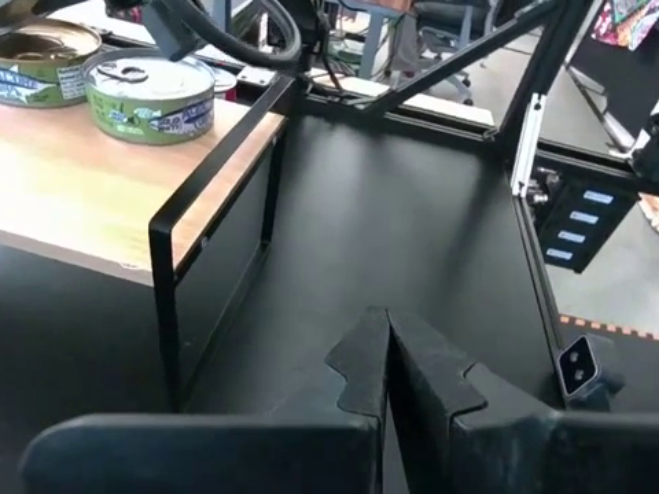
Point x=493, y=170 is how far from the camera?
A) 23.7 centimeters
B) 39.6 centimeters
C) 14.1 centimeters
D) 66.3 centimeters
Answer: D)
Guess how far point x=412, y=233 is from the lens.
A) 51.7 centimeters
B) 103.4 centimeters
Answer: A)
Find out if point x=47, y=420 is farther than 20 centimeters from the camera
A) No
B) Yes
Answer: B)
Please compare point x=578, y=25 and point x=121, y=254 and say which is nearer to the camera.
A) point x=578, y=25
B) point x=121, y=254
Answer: B)
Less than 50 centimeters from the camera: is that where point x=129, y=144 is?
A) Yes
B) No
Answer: A)
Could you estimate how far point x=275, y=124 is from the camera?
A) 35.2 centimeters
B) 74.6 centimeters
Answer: A)
